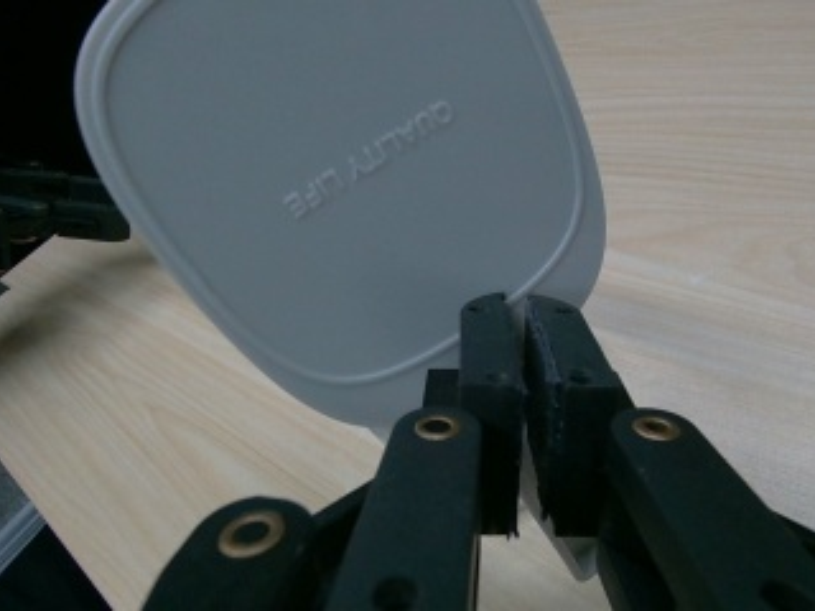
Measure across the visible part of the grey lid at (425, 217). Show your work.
Actual size ≈ 8.4 cm
Endpoints: (128, 217), (602, 217)
Size in the image = 602 - 128 = 474 px
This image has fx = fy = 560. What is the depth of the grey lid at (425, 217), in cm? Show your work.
Distance from the camera = focal length · actual size / size in the image = 560 · 8.4 / 474 = 9.9 cm
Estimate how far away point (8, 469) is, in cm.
30.6
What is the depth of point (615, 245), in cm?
26.3
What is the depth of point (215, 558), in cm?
5.4
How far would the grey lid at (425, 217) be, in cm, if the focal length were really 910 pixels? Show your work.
Distance from the camera = focal length · actual size / size in the image = 910 · 8.4 / 474 = 16.1 cm
